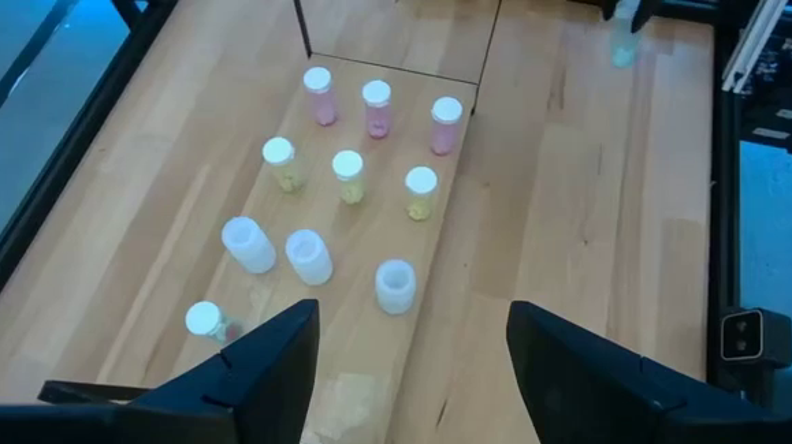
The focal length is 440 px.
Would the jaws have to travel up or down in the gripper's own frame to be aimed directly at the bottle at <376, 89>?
up
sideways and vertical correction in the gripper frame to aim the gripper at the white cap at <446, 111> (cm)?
right 5.6 cm / up 3.6 cm
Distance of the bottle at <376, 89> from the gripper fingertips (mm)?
354 mm
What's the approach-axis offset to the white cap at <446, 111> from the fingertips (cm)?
33.1 cm
